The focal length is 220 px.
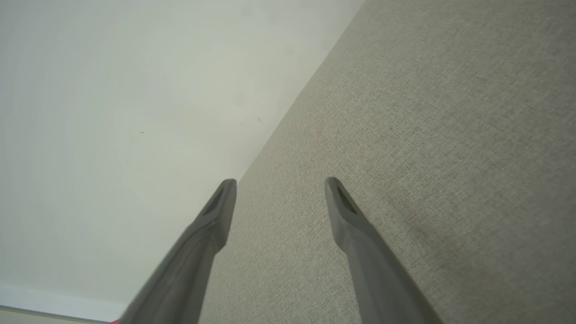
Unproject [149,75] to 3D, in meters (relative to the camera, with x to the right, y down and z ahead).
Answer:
(-0.330, -0.244, 0.505)

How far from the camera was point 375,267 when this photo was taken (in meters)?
0.065

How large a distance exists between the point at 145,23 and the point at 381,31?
1.588 ft

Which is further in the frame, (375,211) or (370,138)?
(370,138)

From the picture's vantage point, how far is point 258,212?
31.7cm

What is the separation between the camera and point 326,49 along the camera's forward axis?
51.3 centimetres

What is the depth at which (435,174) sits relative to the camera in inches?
5.49

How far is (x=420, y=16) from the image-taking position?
205 mm

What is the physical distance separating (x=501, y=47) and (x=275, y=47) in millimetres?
461

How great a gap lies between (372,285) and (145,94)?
64.3 centimetres

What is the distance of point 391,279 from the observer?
0.060 metres

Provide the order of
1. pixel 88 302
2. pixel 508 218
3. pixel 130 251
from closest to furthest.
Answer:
1. pixel 508 218
2. pixel 130 251
3. pixel 88 302

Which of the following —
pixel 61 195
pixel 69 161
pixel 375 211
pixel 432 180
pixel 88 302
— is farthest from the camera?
pixel 88 302

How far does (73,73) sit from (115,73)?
97 mm

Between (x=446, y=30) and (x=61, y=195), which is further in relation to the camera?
(x=61, y=195)

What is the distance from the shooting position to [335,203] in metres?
0.091

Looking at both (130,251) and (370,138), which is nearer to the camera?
(370,138)

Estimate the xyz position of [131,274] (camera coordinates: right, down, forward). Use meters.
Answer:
(-0.677, 0.409, 0.913)

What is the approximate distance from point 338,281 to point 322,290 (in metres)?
0.018

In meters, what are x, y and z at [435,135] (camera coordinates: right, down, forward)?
(0.100, -0.030, 0.149)

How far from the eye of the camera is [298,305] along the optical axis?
0.191m

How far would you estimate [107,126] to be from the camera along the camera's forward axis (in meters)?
0.560

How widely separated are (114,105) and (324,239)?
2.048 feet
